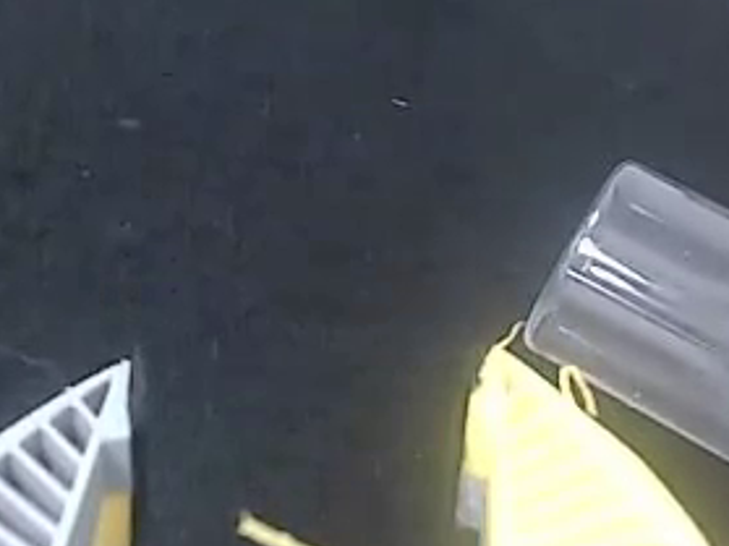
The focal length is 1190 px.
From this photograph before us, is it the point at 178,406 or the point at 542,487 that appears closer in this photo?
the point at 542,487

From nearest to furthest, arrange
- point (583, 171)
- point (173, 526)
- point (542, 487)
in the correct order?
point (542, 487), point (173, 526), point (583, 171)

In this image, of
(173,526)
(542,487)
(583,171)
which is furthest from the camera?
(583,171)

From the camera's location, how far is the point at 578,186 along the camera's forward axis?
0.29 metres

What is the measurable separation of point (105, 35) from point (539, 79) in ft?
0.38

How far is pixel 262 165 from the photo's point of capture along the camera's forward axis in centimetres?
28.1

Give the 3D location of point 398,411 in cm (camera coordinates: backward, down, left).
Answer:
(-24.3, 2.8, -0.7)

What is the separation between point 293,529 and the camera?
8.78 inches

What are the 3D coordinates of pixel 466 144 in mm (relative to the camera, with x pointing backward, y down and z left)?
(-295, -32, -25)

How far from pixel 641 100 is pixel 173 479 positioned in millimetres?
164

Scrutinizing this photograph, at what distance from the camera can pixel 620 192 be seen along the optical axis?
0.772ft

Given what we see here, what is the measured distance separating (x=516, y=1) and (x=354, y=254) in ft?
0.36

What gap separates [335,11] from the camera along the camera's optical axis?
0.32 m

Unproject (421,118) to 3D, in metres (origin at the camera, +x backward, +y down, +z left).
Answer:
(-0.299, -0.039, -0.014)

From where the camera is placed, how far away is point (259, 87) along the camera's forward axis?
0.979 feet

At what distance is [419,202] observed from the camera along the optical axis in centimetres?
28.0

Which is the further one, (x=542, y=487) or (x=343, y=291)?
(x=343, y=291)

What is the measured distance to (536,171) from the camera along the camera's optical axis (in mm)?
293

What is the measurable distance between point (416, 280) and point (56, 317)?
0.08 m

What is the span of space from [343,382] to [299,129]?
7.4cm

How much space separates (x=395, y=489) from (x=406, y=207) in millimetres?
74

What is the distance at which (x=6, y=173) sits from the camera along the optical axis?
0.27 metres
